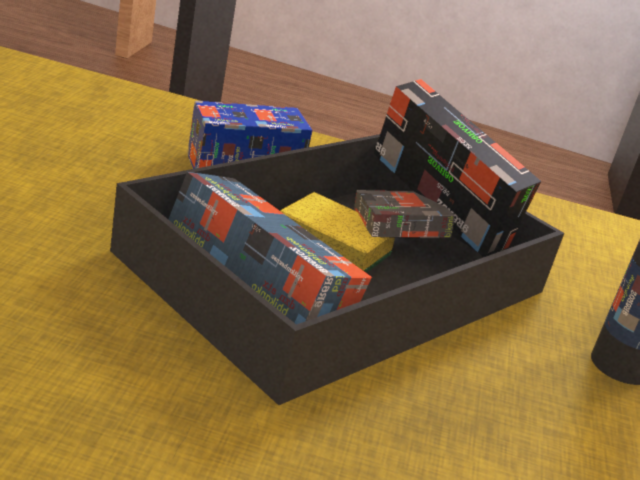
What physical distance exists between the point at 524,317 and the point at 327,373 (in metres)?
0.267

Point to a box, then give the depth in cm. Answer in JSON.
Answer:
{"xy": [266, 248], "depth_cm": 79.3}

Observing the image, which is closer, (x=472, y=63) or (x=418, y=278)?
(x=418, y=278)

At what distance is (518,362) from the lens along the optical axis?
33.82 inches

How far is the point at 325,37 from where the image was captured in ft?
12.141

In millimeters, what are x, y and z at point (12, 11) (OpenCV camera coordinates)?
(-1252, -930, 3692)

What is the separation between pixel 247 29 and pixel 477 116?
3.361 feet

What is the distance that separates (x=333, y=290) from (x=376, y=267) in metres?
0.197

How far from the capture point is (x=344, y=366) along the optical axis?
2.549ft

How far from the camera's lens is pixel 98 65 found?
3.361 m

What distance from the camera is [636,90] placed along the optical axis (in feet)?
11.128

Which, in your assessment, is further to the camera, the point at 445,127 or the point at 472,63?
the point at 472,63

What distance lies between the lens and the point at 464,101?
3.622 metres

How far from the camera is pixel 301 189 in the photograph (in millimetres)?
1031

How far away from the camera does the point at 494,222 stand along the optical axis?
926 millimetres

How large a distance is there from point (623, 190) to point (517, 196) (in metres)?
2.311

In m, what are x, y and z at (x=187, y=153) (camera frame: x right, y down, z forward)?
(-0.162, -0.106, 1.109)

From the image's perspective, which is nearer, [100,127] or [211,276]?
[211,276]
